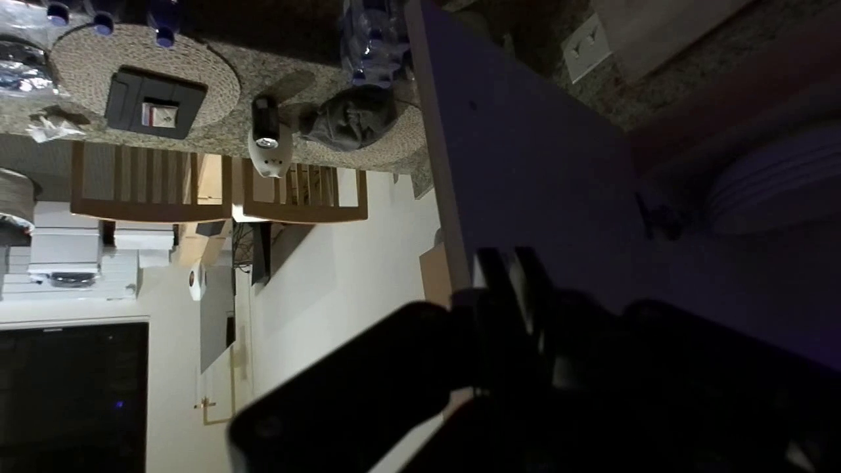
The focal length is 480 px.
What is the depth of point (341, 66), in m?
1.124
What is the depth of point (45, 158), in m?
2.765
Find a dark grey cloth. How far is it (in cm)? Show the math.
Position in the image: (351, 120)
Opposite edges: (301, 134), (395, 106)
Size in the image = sqrt((395 - 301)**2 + (134 - 106)**2) = 98 px
Actual size ~ 27.4 cm
Distance = focal length * actual size / size in the image = 480 * 27.4 / 98 = 134.2 cm
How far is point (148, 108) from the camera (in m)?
1.129
